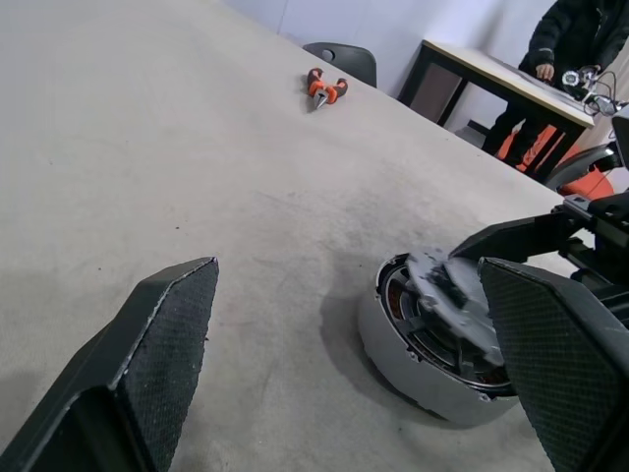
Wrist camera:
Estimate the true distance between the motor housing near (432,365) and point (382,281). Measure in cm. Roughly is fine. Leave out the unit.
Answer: 5
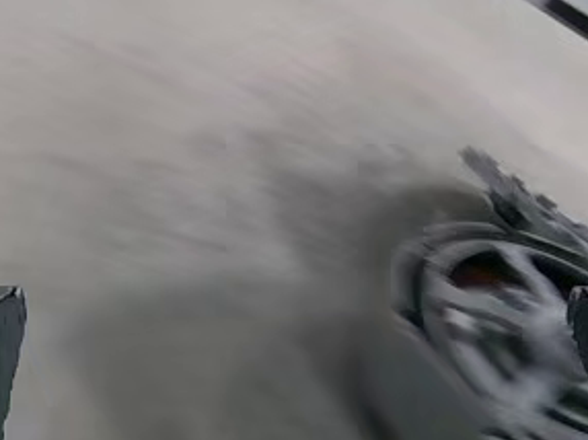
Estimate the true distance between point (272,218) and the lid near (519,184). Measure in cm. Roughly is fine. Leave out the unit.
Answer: 8
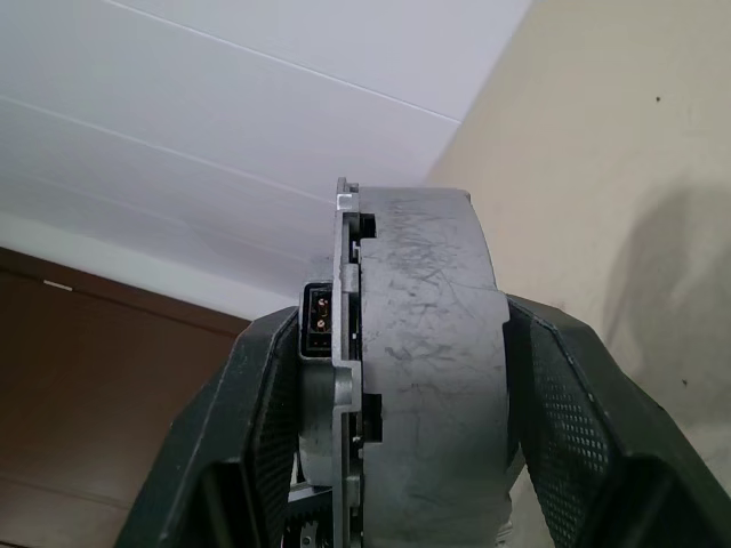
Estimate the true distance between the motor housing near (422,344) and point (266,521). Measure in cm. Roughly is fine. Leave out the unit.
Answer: 4
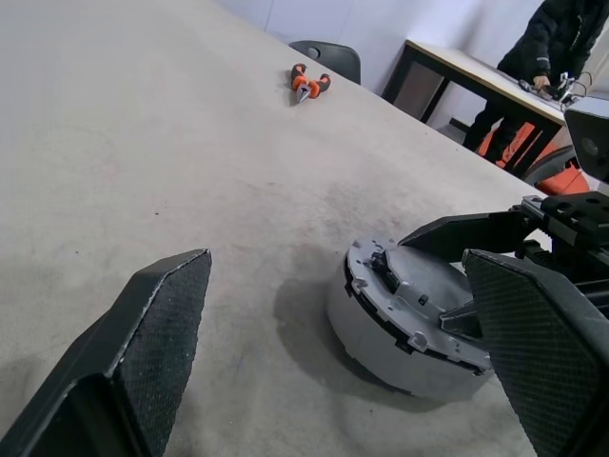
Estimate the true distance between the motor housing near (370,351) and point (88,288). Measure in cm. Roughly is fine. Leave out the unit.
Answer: 12
